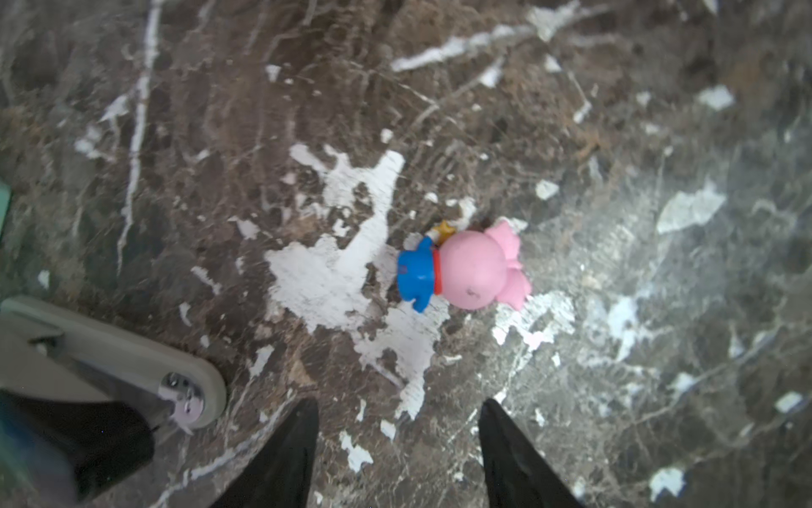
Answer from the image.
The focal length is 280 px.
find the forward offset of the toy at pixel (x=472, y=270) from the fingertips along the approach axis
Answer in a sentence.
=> In the gripper's forward direction, the gap from the tips to the toy at pixel (x=472, y=270) measures 28 mm.
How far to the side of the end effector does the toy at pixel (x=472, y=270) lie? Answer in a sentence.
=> Compared with the fingertips, the toy at pixel (x=472, y=270) sits off to the side by 27 mm to the right.
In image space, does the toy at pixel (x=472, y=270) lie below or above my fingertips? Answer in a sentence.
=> The toy at pixel (x=472, y=270) appears above the fingertips in the picture.
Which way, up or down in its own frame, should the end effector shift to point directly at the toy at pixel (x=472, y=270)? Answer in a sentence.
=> In the tool frame, the vertical direction toward the toy at pixel (x=472, y=270) is up.
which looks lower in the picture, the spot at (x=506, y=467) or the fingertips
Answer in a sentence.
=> In the picture, the spot at (x=506, y=467) appears lower than the fingertips.
